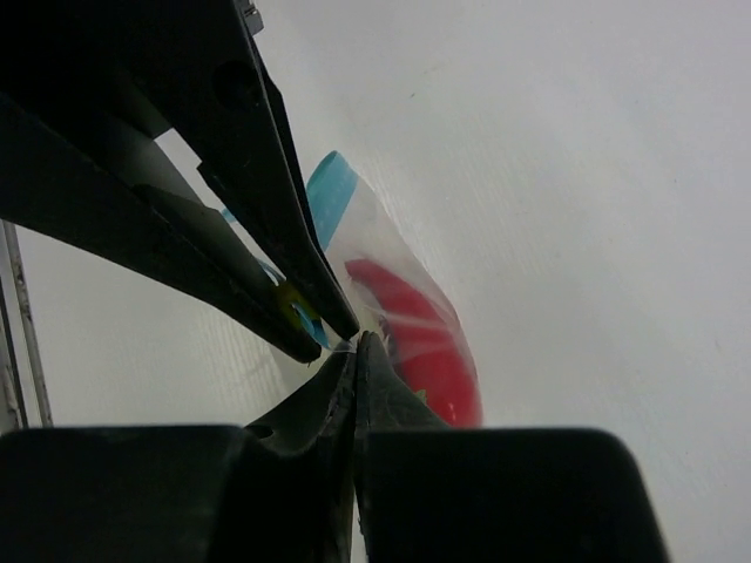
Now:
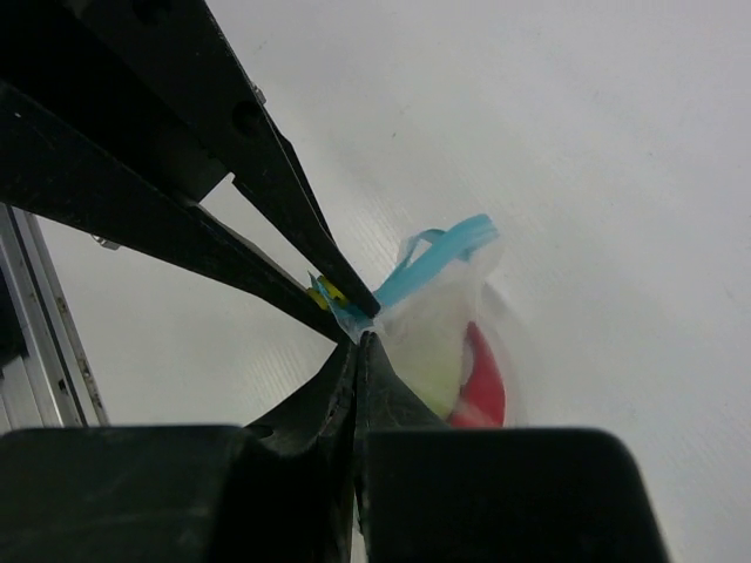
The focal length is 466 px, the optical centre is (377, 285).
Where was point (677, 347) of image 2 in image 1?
[654, 386]
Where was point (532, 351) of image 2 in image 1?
[508, 359]
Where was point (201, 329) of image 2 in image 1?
hidden
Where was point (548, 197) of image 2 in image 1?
[560, 201]
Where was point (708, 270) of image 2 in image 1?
[703, 314]
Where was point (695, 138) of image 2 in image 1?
[723, 175]
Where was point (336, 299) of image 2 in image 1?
moved
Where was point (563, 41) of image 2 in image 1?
[614, 37]
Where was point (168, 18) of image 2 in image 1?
moved
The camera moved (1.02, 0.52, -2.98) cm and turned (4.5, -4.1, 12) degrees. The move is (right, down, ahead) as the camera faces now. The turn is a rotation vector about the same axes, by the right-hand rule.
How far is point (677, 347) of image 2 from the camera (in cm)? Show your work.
Same point in image 1: (654, 386)
Lens distortion: small
Corrected for the turn = (654, 386) rotated by (-4.5, 4.1, -12) degrees = (726, 363)
Parallax in x = 726 - 677 = 49 px
Pixels from centre = 726 - 377 = 349 px
Depth = (focal length * move right - pixels from centre * move ahead) / parallax = (466 * 1.02 - 349 * (-2.98)) / 49 = (475.32 - (-1040.02)) / 49 = 1515.34 / 49 = 30.9 cm
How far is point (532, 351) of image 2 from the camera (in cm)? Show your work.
Same point in image 1: (508, 359)
Lens distortion: small
Corrected for the turn = (508, 359) rotated by (-4.5, 4.1, -12) degrees = (564, 365)
Parallax in x = 564 - 532 = 32 px
Pixels from centre = 564 - 377 = 187 px
Depth = (focal length * move right - pixels from centre * move ahead) / parallax = (466 * 1.02 - 187 * (-2.98)) / 32 = (475.32 - (-557.26)) / 32 = 1032.58 / 32 = 32.3 cm
